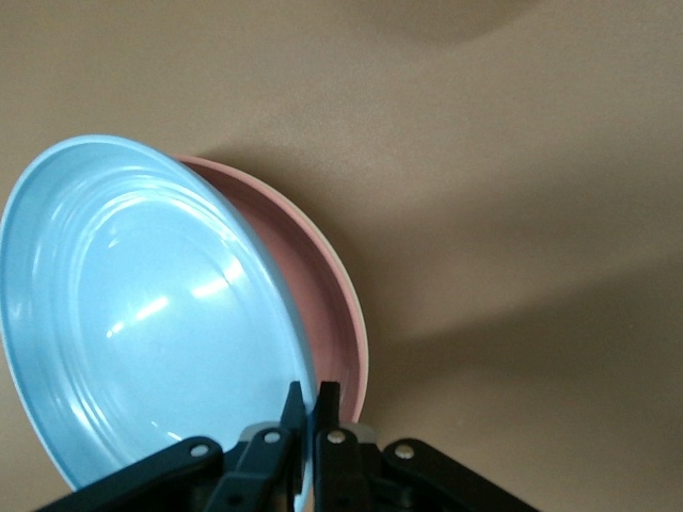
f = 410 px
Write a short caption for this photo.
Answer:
A black gripper holds the edge of a light blue plate in front of a pink one.
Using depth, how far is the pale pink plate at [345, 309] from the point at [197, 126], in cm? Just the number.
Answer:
12.9
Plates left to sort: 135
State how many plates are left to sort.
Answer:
135 plates
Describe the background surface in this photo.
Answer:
It is a plain, smooth tan surface with soft shadows across it.
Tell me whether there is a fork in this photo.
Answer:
No, there is no fork in view.
